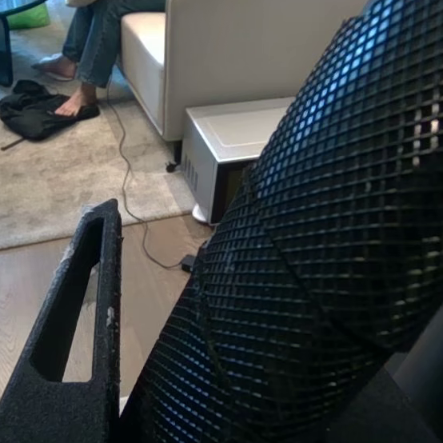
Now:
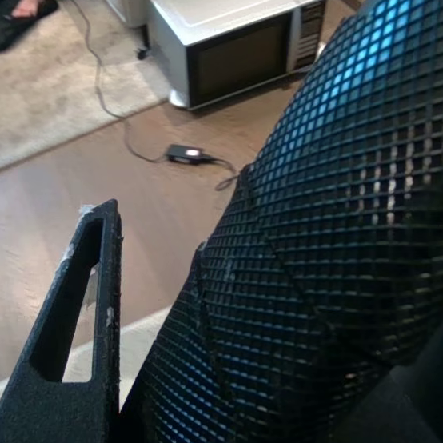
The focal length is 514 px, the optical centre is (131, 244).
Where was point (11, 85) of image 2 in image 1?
[40, 173]
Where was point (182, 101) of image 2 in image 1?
[204, 217]
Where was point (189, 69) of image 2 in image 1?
[218, 186]
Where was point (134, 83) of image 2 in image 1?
[160, 192]
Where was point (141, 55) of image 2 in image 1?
[170, 168]
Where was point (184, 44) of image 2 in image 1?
[217, 161]
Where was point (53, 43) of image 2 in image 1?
[88, 143]
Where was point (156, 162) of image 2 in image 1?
[169, 269]
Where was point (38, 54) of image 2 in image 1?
[72, 150]
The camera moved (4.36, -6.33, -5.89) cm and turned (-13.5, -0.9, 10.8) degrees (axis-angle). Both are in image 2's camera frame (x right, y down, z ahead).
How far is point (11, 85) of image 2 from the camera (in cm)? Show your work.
Same point in image 1: (40, 173)
Lens distortion: small
Without the rotation = (40, 173) rotated by (13.5, 0.9, -10.8) degrees = (19, 63)
Disparity in y = 63 − 85 = -22 px
Pixels from centre = 63 − 244 = -181 px
Depth = (focal length × move down − pixels from centre × move ahead) / disparity = (514 × (-6.33) − (-181) × (-5.89)) / (-22) = (-3253.62 − 1066.09) / (-22) = -4319.71 / (-22) = 196.4 cm
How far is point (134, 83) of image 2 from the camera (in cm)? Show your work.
Same point in image 1: (160, 192)
Lens distortion: small
Without the rotation = (160, 192) rotated by (13.5, 0.9, -10.8) degrees = (147, 59)
Disparity in y = 59 − 83 = -24 px
Pixels from centre = 59 − 244 = -185 px
Depth = (focal length × move down − pixels from centre × move ahead) / disparity = (514 × (-6.33) − (-185) × (-5.89)) / (-24) = (-3253.62 − 1089.65) / (-24) = -4343.27 / (-24) = 181.0 cm
